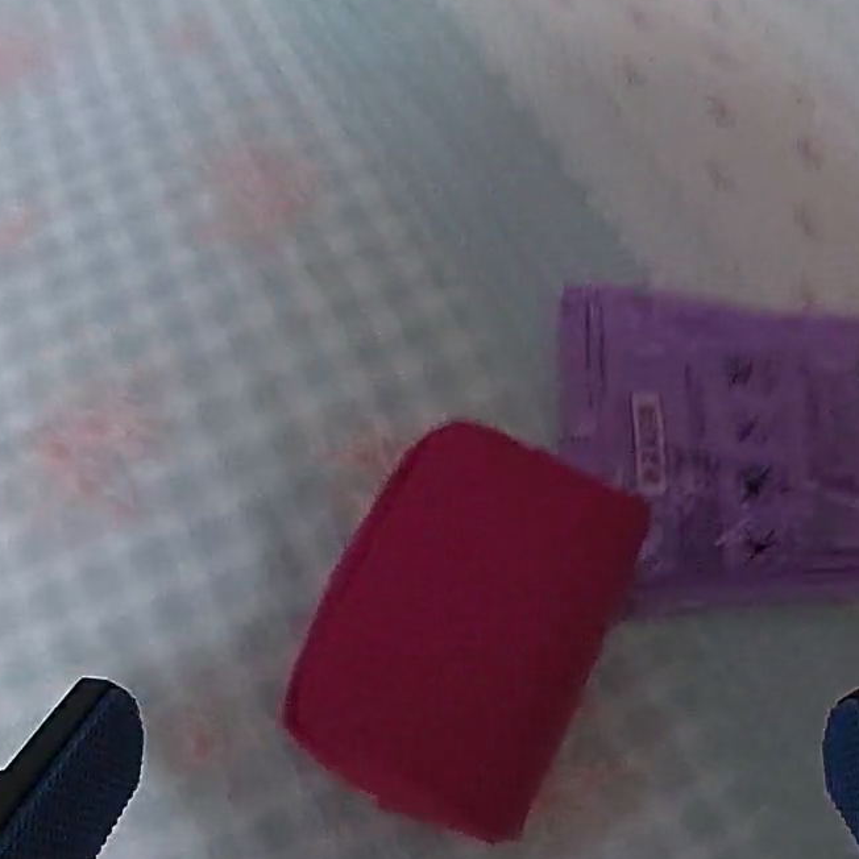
[request] Suppose the red pouch and the purple packet at <789, 453> swapped positions. From the camera's view, which side of the red pouch would the purple packet at <789, 453> sit on, right or left?
[reply] left
[request] Viewing this photo the right way up, on which side of the purple packet at <789, 453> does the red pouch appear: right or left?
[reply] left
[request] If you index the photo as a matrix with rows counted from the top, does the purple packet at <789, 453> sit in an earlier row than the red pouch?
[reply] yes
[request] If someone viewed this photo upside down, would the red pouch look lower than the purple packet at <789, 453> to them?
[reply] no
